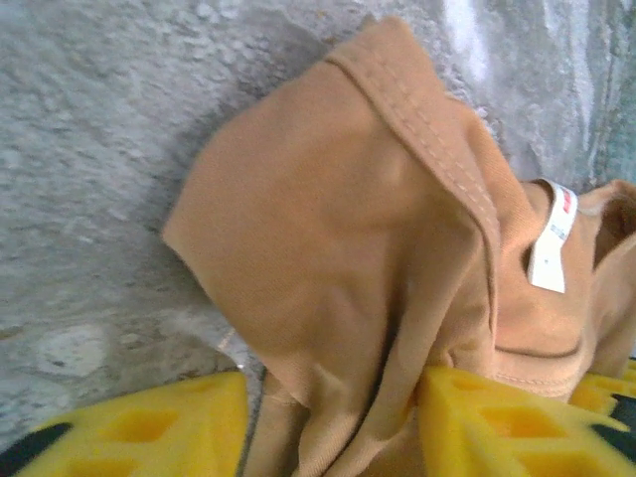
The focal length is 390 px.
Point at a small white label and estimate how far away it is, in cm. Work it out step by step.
Location: (547, 267)
Edges: (545, 288), (560, 186)
Apparent size = sqrt((560 - 545)**2 + (288 - 186)**2) = 103 px
Real size ~ 3.2 cm
Depth = focal length * real size / apparent size = 390 * 3.2 / 103 = 12.1 cm
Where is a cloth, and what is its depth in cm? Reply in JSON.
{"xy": [354, 221], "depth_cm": 8.1}
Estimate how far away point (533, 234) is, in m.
0.110
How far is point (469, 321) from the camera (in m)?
0.090
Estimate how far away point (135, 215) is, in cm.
6.6
